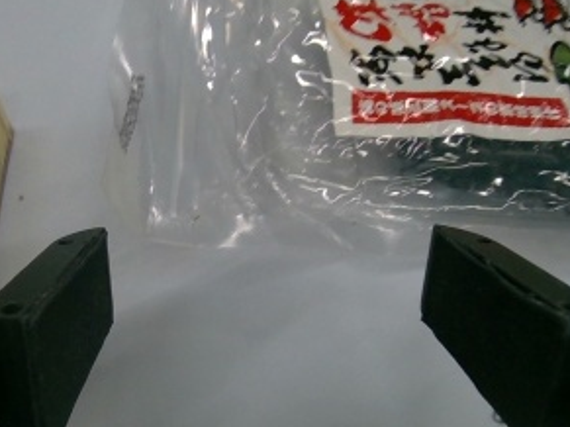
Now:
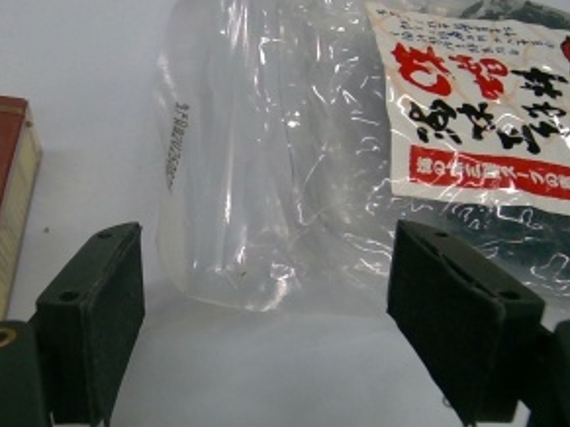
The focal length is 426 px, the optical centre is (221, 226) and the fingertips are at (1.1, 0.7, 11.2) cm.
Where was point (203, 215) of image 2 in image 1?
[157, 169]
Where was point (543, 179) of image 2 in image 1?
[482, 108]
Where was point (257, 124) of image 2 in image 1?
[203, 85]
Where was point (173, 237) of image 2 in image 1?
[130, 191]
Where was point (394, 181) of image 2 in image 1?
[337, 123]
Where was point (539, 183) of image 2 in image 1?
[478, 112]
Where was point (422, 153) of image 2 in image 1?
[363, 96]
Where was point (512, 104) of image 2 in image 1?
[453, 43]
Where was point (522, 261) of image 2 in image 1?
[459, 184]
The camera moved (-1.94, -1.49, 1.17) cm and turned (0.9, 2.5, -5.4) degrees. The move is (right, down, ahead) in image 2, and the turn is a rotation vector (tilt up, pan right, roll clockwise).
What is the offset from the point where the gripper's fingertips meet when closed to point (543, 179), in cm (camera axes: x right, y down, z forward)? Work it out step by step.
Same point in image 1: (482, 108)
Lens distortion: small
Without the rotation = (482, 108) rotated by (-0.9, -2.5, 5.4) degrees = (465, 142)
Disparity in x = 465 - 543 = -78 px
Pixels from centre = 465 - 221 = 244 px
Depth = (focal length * move right - pixels from centre * move ahead) / disparity = (426 * (-1.94) - 244 * 1.17) / (-78) = (-826.44 - 285.48) / (-78) = -1111.92 / (-78) = 14.3 cm
Right of the camera ~ 11.0 cm
Down from the camera ~ -1.6 cm
Offset = (right, down, depth) - fingertips = (11.0, -1.6, 14.3) - (1.1, 0.7, 11.2) = (9.9, -2.3, 3.1) cm
Between the fingers? no
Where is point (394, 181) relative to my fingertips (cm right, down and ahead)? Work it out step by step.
Same point in image 1: (337, 123)
Lens distortion: small
Without the rotation = (337, 123) rotated by (-0.9, -2.5, 5.4) degrees = (326, 141)
Disparity in x = 326 - 394 = -68 px
Pixels from centre = 326 - 221 = 105 px
Depth = (focal length * move right - pixels from centre * move ahead) / disparity = (426 * (-1.94) - 105 * 1.17) / (-68) = (-826.44 - 122.85) / (-68) = -949.29 / (-68) = 14.0 cm
Right of the camera = (x - centre x) * depth / focal length = (394 - 221) * 14.0 / 426 = 5.7 cm
Down from the camera = (y - centre y) * depth / focal length = (181 - 226) * 14.0 / 426 = -1.5 cm
Offset = (right, down, depth) - fingertips = (5.7, -1.5, 14.0) - (1.1, 0.7, 11.2) = (4.6, -2.2, 2.8) cm
Between the fingers? no
